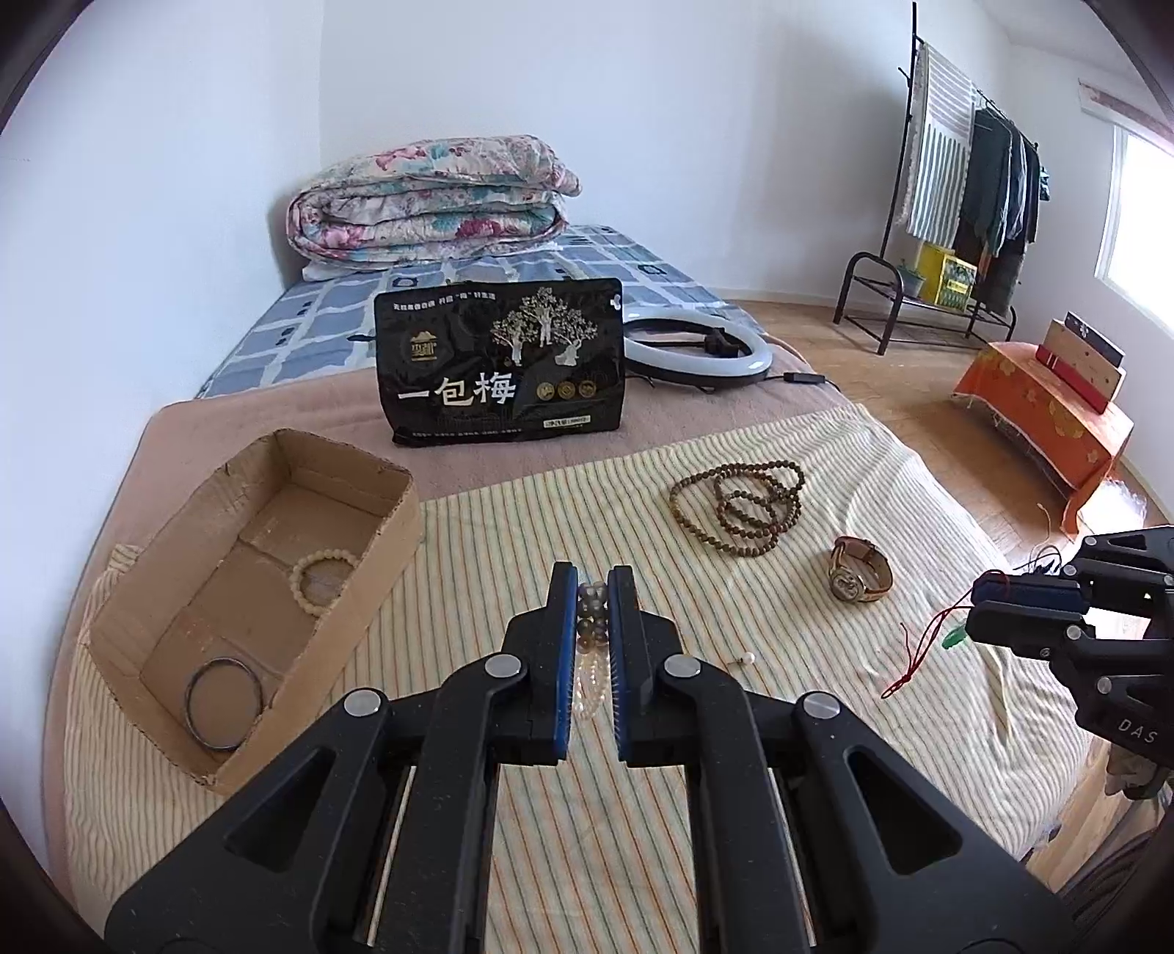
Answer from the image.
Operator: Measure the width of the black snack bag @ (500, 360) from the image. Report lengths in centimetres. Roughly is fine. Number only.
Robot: 15
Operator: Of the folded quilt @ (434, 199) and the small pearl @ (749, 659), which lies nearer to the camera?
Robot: small pearl
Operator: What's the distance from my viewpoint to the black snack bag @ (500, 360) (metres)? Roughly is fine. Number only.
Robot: 0.41
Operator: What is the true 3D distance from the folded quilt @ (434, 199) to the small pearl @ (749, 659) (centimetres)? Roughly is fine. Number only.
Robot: 113
